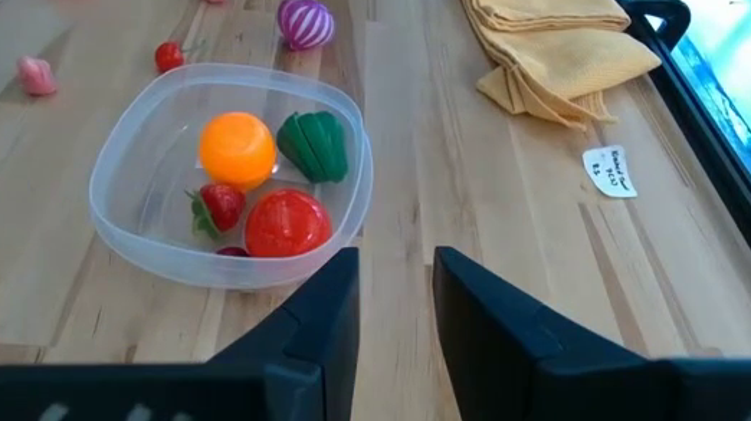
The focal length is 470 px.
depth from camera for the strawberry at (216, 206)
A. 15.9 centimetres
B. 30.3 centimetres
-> B
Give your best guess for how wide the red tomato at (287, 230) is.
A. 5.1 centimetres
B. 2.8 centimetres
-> A
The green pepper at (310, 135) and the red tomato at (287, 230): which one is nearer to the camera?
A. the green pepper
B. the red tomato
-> B
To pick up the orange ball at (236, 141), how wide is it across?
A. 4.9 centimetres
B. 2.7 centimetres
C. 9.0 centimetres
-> A
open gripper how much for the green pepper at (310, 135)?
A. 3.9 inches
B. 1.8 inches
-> B
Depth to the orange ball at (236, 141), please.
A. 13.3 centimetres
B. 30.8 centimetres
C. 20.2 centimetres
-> B
